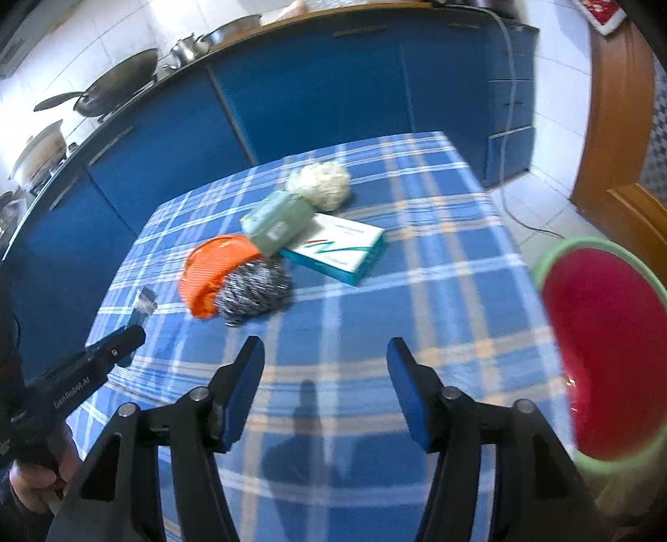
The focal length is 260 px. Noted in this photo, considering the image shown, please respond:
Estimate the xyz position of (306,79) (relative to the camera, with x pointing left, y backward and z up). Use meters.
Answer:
(0.061, -0.495, 0.449)

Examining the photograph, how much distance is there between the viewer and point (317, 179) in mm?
242

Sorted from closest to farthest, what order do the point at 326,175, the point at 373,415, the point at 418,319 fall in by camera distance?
1. the point at 373,415
2. the point at 418,319
3. the point at 326,175

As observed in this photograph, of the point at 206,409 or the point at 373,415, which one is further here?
the point at 373,415

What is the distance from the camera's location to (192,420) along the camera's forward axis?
60 millimetres

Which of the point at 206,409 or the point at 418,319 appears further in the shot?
the point at 418,319

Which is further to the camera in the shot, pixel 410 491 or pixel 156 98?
pixel 156 98

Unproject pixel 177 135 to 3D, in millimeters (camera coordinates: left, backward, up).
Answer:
(354, -466, 311)

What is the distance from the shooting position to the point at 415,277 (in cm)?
19.6

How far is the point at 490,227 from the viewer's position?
205mm

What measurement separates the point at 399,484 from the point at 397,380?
76 millimetres

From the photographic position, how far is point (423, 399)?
7.4 centimetres

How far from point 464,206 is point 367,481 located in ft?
0.80

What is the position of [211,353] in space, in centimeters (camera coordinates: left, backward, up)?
(10.4, -20.1, -7.1)

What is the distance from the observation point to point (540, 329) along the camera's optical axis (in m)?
0.14

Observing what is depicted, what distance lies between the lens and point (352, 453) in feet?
0.42

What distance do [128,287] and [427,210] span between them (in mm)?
415

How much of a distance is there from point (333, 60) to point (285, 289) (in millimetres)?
588

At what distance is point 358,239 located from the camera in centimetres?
21.0

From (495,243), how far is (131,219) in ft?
2.49

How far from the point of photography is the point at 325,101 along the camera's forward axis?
0.55m

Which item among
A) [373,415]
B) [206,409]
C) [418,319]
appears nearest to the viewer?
[206,409]

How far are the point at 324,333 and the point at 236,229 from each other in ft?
0.62
